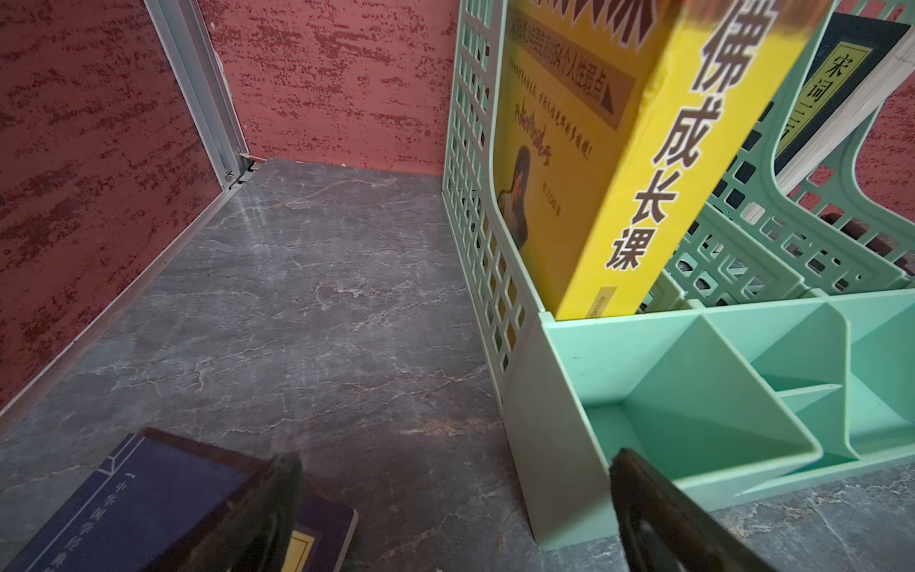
Question: How far are you from the dark blue book at (157, 485)? Measure from the fingertips.
Answer: I'd put it at 162 millimeters.

